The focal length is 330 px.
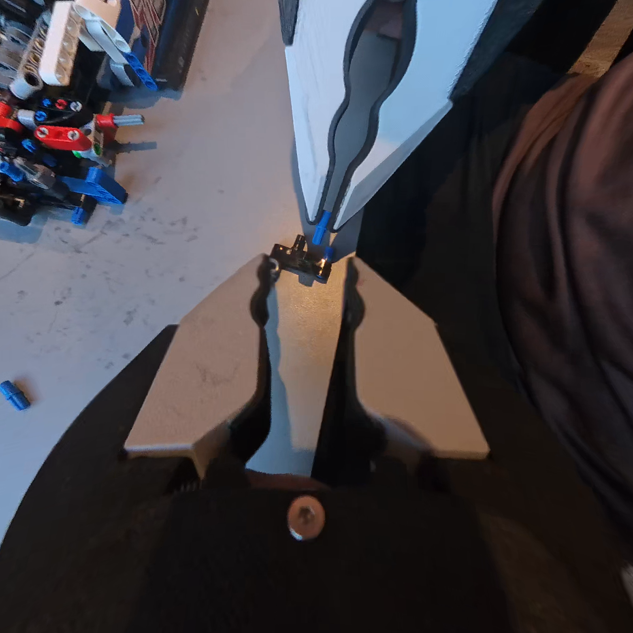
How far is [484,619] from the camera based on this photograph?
4.4 centimetres

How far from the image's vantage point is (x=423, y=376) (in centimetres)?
8.0

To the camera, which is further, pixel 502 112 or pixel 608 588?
pixel 502 112

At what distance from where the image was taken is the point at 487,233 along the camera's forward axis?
0.248 meters

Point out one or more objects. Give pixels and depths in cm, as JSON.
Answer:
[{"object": "small blue plastic pin", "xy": [320, 226], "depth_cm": 14.4}]

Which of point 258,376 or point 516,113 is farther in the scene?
point 516,113

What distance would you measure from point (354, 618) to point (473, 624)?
0.048ft

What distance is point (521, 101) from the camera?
0.270m

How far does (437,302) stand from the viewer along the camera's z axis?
249mm

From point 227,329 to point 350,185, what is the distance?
0.251 ft

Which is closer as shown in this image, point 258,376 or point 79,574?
point 79,574

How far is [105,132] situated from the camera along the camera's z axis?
16.8 cm

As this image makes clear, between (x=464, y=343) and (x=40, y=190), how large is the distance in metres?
0.272

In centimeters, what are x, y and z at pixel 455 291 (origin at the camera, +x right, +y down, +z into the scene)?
(10.5, -2.1, 24.8)

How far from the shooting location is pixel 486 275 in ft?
0.799

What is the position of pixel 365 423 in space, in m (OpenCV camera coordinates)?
(0.010, 0.022, 0.072)

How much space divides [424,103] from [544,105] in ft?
0.782

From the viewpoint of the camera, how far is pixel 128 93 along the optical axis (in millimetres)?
181
